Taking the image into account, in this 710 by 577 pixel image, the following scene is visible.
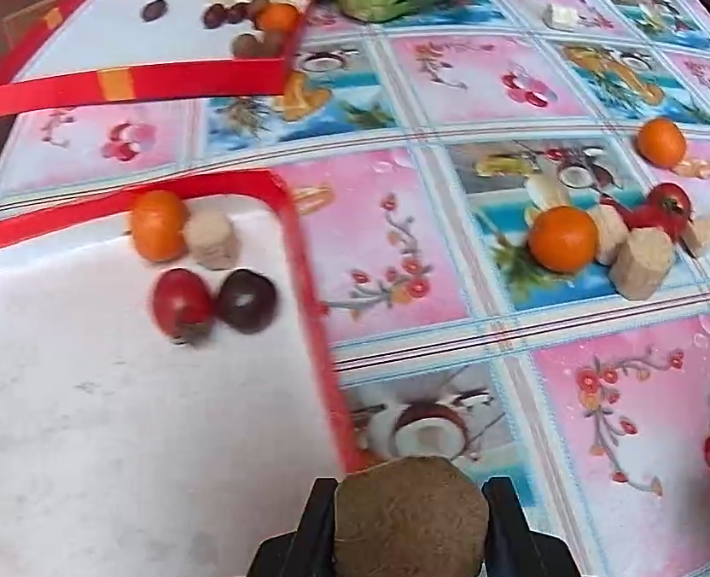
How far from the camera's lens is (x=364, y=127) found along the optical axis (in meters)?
0.334

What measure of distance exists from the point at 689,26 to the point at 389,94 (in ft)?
1.471

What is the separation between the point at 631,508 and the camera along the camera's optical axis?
0.631 ft

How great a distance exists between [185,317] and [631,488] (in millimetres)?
211

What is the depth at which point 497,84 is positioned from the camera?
37.1 centimetres

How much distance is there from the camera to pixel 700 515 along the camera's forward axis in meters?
0.187

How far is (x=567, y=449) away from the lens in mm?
210

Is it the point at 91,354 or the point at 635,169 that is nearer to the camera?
the point at 91,354

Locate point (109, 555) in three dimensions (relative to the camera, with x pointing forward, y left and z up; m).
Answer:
(0.177, 0.103, -0.103)

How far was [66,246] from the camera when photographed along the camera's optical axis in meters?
0.265

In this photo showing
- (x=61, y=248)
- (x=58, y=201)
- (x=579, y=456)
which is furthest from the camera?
(x=58, y=201)

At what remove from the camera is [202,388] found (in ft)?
0.731

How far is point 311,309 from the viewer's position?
22.3 centimetres

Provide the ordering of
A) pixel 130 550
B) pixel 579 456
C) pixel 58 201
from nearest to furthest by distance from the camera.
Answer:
1. pixel 130 550
2. pixel 579 456
3. pixel 58 201

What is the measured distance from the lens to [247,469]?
20.3 centimetres

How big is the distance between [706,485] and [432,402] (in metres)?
0.141

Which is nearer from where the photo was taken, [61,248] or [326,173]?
[61,248]

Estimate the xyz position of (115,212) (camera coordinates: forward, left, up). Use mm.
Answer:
(262, 129, 44)

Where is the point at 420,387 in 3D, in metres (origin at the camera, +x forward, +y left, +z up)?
(0.230, -0.029, -0.044)

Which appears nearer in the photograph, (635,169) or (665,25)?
(635,169)

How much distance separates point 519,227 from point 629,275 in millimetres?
69

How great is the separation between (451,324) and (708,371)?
143 mm

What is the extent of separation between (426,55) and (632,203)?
20.2 cm
